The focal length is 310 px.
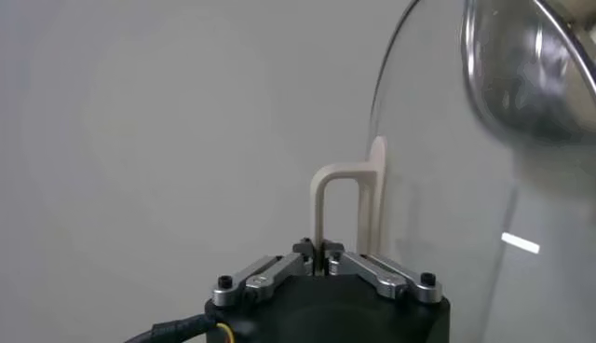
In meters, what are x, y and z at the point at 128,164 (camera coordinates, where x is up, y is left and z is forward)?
(0.024, 0.336, 0.604)

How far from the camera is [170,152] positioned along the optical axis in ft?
1.926

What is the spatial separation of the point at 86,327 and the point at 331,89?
0.734 metres

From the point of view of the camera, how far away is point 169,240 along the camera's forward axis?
0.615 m

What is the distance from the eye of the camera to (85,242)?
653 millimetres

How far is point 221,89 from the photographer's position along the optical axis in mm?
556

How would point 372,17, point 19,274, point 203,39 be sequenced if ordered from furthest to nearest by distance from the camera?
point 19,274, point 203,39, point 372,17

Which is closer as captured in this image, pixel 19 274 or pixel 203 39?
pixel 203 39

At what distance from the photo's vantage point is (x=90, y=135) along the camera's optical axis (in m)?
0.610

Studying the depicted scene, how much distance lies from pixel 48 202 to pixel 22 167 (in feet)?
0.317

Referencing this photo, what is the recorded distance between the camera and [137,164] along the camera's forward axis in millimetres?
601

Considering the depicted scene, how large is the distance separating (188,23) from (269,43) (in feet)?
0.505

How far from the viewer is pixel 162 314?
644 mm

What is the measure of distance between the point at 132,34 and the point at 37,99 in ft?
0.842

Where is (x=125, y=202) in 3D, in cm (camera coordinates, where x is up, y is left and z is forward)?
(-5.3, 35.0, 61.8)

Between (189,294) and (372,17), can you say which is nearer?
(372,17)

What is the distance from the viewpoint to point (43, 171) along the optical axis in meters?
0.646

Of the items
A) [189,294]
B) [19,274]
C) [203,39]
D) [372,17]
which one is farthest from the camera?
[19,274]

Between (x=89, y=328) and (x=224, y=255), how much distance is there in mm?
377

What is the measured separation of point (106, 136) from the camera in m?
0.605

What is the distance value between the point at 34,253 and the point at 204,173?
1.491 feet

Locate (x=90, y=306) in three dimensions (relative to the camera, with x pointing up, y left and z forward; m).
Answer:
(-0.284, 0.456, 0.669)

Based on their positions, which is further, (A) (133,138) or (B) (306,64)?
(A) (133,138)
